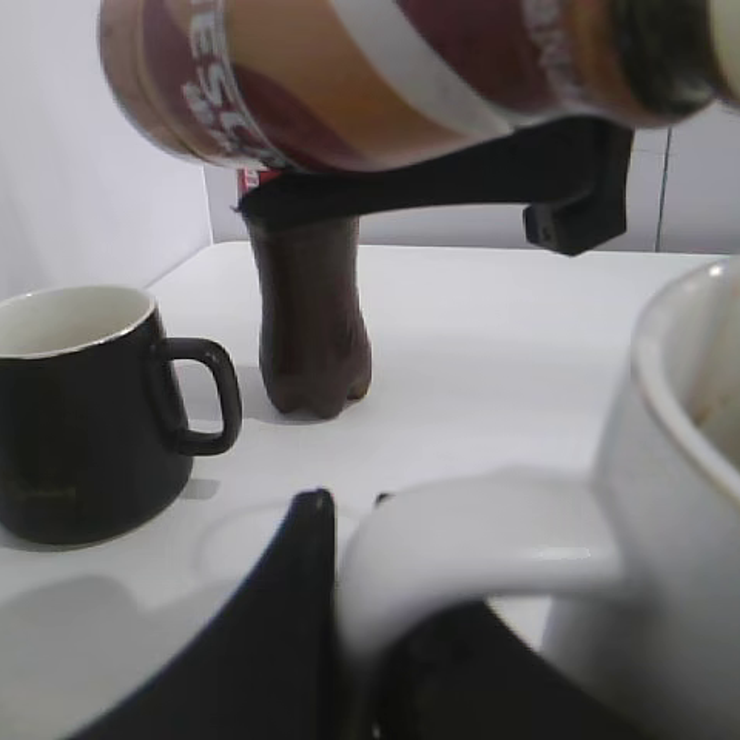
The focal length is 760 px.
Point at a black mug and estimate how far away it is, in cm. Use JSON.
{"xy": [74, 409], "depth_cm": 30.4}
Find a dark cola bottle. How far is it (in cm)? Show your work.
Position in the image: (309, 318)
Edge pixels: (260, 322), (361, 313)
Apparent size = √((361 − 260)² + (322 − 313)²) = 101 px
Real size ≈ 5.4 cm
Depth = focal length × real size ÷ apparent size = 760 × 5.4 ÷ 101 = 40.6 cm
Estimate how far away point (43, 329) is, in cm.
36.0
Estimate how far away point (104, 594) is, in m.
0.30
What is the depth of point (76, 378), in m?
0.30
